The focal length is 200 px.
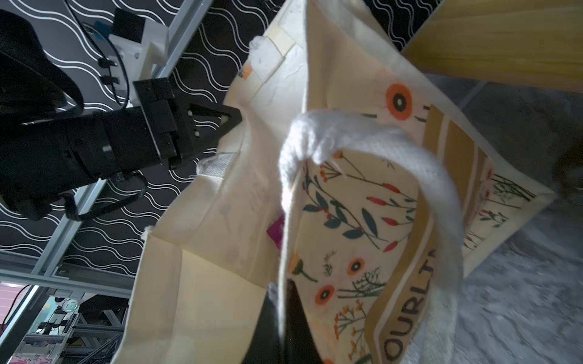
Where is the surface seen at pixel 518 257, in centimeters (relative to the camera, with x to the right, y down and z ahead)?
(26.7, 8.6, 22.9)

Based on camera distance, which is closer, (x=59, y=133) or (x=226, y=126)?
(x=59, y=133)

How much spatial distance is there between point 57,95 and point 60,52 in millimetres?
223

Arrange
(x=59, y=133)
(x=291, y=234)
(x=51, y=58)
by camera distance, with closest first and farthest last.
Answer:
(x=291, y=234)
(x=59, y=133)
(x=51, y=58)

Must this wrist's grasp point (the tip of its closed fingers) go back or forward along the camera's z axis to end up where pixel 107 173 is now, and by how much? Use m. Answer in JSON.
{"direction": "forward", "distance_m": 0.086}

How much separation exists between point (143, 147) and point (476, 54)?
1.068 ft

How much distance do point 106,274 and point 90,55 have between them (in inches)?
17.87

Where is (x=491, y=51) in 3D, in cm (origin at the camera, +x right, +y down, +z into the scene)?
(19.4, -10.8, 18.7)

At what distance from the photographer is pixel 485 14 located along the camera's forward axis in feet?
0.675

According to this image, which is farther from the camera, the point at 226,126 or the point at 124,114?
the point at 226,126

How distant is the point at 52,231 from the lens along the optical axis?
1.347ft

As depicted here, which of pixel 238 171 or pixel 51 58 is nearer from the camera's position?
pixel 238 171

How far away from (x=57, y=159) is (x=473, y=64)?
14.63 inches

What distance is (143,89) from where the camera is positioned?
0.173m

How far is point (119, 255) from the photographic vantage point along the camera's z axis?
0.488 meters

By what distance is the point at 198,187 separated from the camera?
24.0 centimetres

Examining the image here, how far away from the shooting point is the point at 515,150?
269mm

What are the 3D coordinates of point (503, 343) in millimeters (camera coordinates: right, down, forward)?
(232, 162, 211)

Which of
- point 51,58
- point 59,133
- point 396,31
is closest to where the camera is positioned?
point 59,133

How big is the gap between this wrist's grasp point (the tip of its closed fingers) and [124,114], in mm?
196

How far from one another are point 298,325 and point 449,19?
0.331 meters

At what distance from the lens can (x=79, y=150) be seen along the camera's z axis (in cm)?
16.6

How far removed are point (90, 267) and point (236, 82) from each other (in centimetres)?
53.9

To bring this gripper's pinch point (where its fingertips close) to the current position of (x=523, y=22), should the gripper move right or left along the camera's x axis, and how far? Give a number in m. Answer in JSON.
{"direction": "right", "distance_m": 0.212}

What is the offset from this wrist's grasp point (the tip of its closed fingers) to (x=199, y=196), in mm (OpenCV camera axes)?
(-95, -29, 144)

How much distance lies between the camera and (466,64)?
19.9 cm

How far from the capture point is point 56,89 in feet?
0.541
